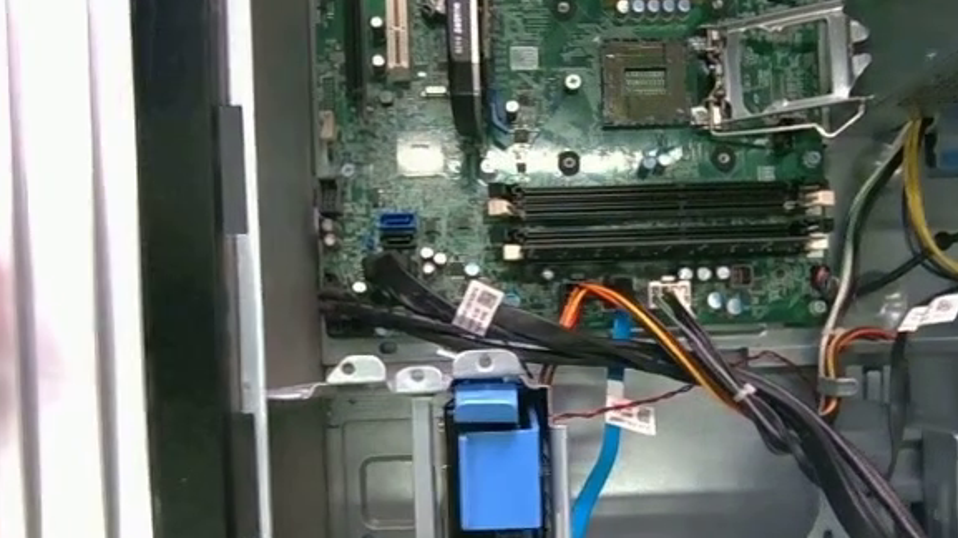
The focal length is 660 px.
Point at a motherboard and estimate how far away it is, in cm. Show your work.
Position in the image: (518, 141)
Endpoints: (319, 145), (822, 145)
Size in the image = 822 - 319 = 503 px
Actual size ~ 24.3 cm
Distance = focal length * actual size / size in the image = 660 * 24.3 / 503 = 31.9 cm
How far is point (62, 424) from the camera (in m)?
0.330
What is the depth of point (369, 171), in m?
0.313
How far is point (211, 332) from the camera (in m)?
0.157
